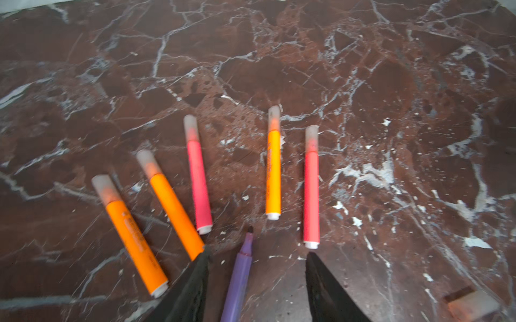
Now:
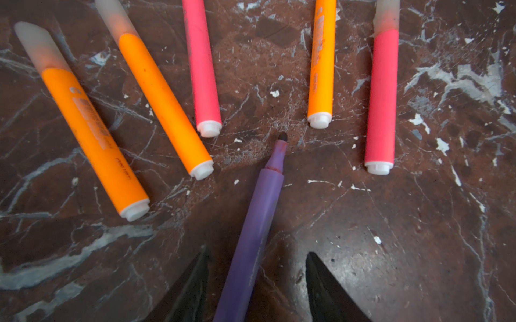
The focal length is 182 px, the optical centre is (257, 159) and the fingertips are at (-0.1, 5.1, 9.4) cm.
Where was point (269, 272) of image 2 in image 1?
out of view
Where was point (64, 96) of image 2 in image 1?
[118, 219]
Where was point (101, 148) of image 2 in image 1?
[139, 250]
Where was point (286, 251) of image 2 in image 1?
[256, 309]
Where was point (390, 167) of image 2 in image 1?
[318, 244]
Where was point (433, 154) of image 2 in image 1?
[351, 228]
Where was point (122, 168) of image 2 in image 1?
[151, 262]
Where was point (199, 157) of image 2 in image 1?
[198, 249]
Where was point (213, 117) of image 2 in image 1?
[207, 223]
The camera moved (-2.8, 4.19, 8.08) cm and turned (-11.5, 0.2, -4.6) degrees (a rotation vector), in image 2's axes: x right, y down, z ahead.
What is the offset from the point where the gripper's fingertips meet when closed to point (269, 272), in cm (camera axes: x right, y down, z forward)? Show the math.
Match in image 1: out of view, so can't triangulate
Depth by eye ≈ 10.9 cm
Right of the camera ≈ 0.7 cm
Down from the camera ≈ 6.3 cm
Offset = (right, down, depth) - fingertips = (0.7, 6.3, 10.9) - (-0.1, 5.1, 9.4) = (0.8, 1.2, 1.5) cm
Would closing now pinch that exact spot? maybe
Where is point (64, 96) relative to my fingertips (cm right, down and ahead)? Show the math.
Match in image 1: (118, 219)
Lens distortion: small, but non-square pixels can throw off triangulation
Depth by eye ≈ 10.6 cm
Right of the camera ≈ -11.3 cm
Down from the camera ≈ -3.5 cm
Offset = (right, down, depth) - fingertips = (-11.3, -3.5, 10.6) - (-0.1, 5.1, 9.4) = (-11.2, -8.6, 1.2) cm
Would closing now pinch that exact spot? no
